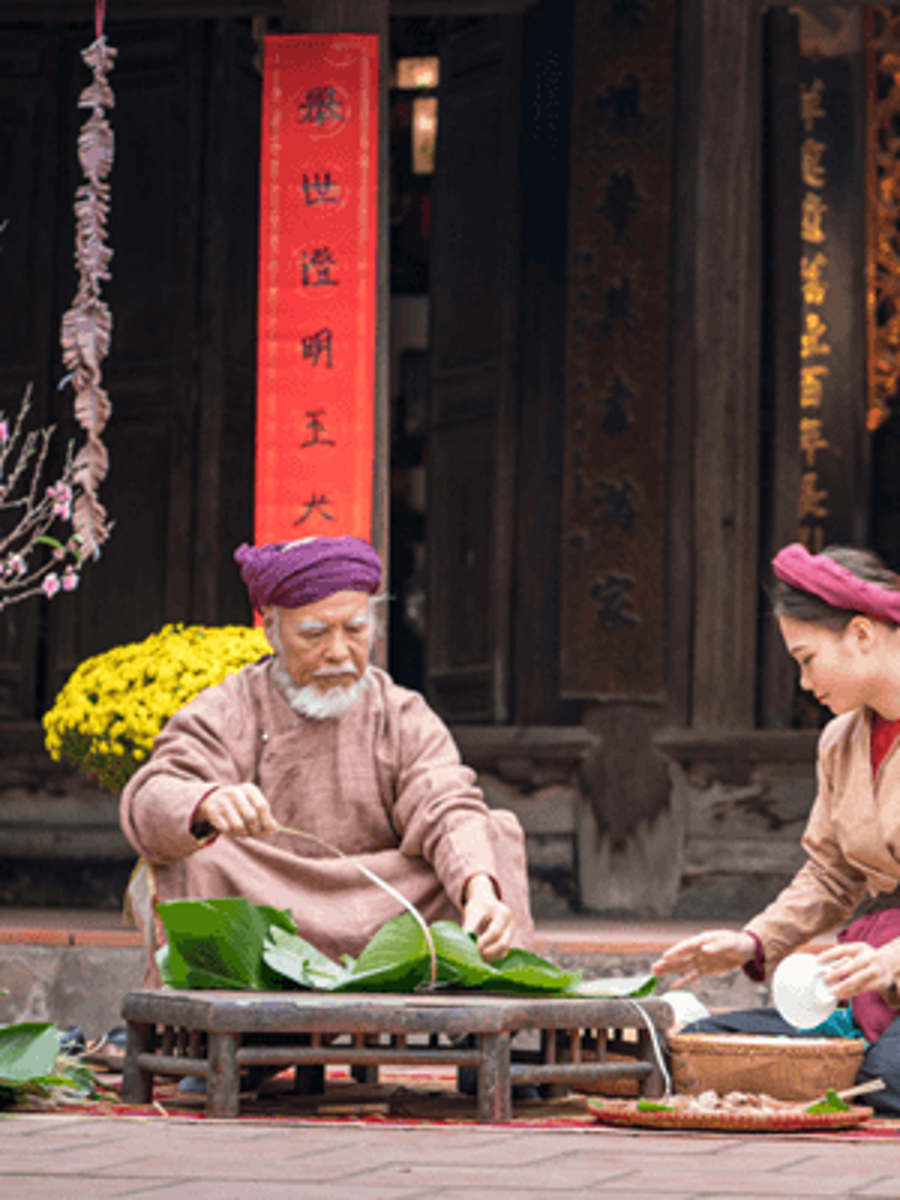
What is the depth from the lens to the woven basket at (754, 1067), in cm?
803.1
